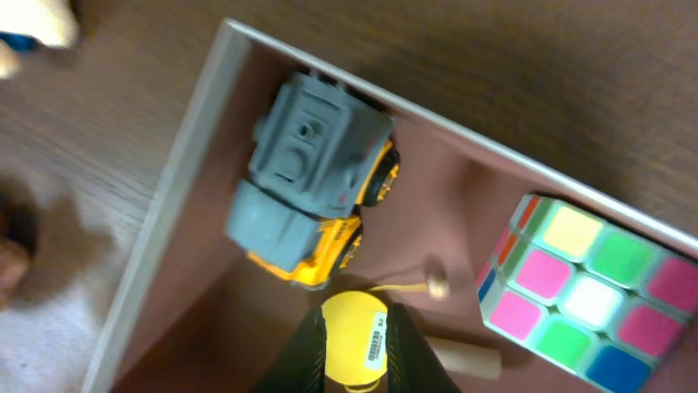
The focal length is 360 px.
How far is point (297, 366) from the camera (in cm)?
6.6
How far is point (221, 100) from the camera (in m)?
0.137
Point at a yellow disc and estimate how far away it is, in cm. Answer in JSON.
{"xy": [350, 309], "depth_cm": 19.9}
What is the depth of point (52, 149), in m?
0.275
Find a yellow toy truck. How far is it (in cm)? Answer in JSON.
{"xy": [325, 156], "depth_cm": 14.1}
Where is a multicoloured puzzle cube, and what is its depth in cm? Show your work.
Position in the image: (587, 293)
Endpoints: (552, 361), (621, 229)
Span in the image = sqrt((621 - 552)**2 + (361 - 229)**2) = 149 px
True span ~ 5.5 cm
Depth = focal length * true span / span in the image = 360 * 5.5 / 149 = 13.3 cm
